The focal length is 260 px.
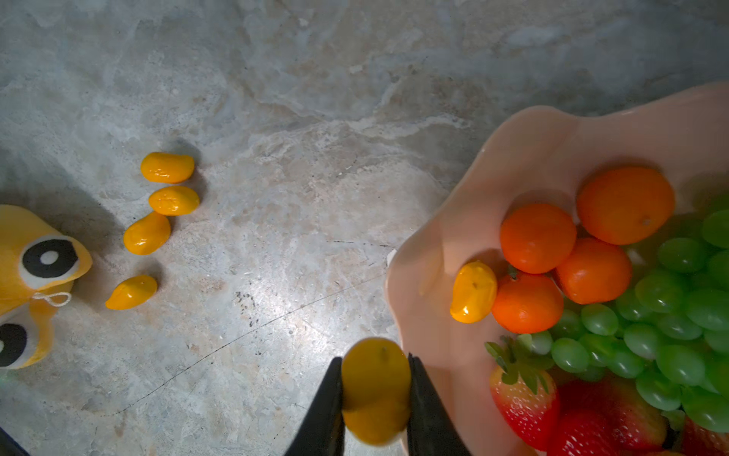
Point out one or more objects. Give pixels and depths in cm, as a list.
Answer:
- fruit bowl [528, 133]: 13.3 cm
- kumquat [374, 391]: 7.6 cm

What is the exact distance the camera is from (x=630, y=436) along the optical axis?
0.15 meters

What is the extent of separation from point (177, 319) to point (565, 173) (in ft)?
1.08

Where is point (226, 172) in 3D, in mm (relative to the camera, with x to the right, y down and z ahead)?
(-126, -42, 218)

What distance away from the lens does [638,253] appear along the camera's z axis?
15.9 cm

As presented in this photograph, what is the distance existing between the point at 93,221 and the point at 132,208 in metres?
0.04

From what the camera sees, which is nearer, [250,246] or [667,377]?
[667,377]

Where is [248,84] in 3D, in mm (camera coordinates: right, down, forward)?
(-104, -108, 210)

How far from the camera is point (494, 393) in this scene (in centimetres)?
17.0

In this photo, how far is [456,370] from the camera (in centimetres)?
18.3

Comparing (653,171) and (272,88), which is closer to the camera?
(653,171)

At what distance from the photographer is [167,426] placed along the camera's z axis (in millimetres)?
247

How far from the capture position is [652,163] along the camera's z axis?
0.472 ft

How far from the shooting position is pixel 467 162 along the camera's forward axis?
0.20 metres

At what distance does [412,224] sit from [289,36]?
170 millimetres

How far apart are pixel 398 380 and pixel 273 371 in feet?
0.65

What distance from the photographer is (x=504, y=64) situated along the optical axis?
18.7 centimetres

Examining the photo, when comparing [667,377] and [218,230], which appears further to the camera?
[218,230]
